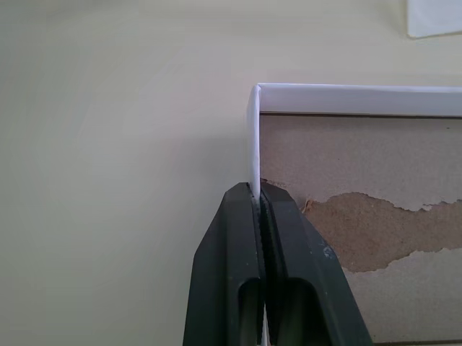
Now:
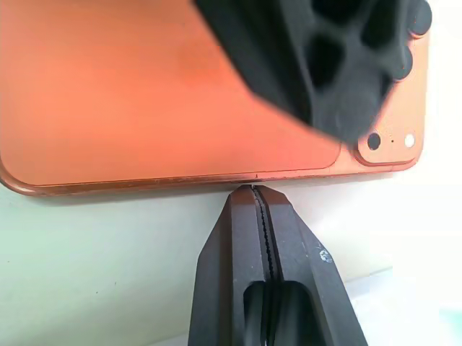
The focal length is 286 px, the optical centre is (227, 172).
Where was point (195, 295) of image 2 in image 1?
on the gripper
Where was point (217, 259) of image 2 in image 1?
on the gripper
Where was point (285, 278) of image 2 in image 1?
on the gripper
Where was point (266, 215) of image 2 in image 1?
on the gripper
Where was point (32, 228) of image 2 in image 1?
out of view
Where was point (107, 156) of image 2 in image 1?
out of view
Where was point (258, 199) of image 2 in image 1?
on the gripper
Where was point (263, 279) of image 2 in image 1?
on the gripper
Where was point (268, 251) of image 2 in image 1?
on the gripper
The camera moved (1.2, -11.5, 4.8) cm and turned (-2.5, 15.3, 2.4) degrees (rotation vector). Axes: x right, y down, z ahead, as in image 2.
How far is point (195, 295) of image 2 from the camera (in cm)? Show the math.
Match in image 1: it moves with the camera, so can't triangulate
Depth ~ 5.8 cm
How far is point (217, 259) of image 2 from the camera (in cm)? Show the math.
Match in image 1: it moves with the camera, so can't triangulate
Depth ~ 6.4 cm
